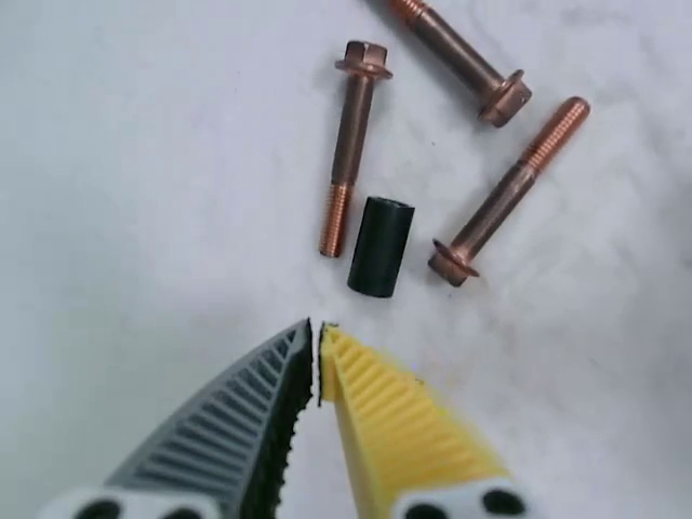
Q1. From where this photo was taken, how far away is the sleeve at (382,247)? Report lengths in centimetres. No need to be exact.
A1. 17 cm.

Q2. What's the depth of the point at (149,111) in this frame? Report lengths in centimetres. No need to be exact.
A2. 19 cm.

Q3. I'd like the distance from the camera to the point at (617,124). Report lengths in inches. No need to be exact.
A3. 7 in.

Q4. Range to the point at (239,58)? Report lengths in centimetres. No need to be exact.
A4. 18 cm.

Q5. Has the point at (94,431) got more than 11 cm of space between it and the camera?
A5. Yes.

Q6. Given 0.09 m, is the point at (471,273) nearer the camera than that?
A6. No.

